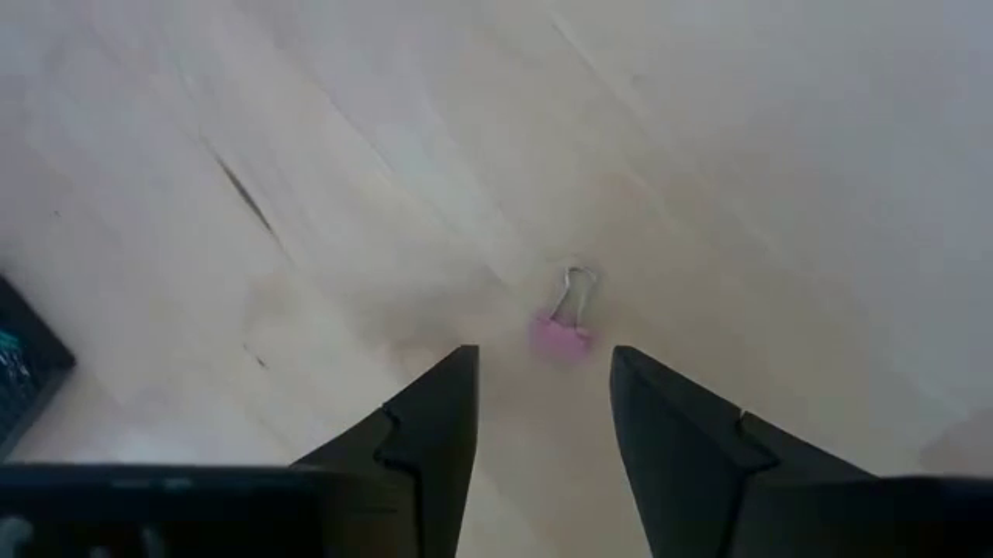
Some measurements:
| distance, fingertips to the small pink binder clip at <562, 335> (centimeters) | 4 |
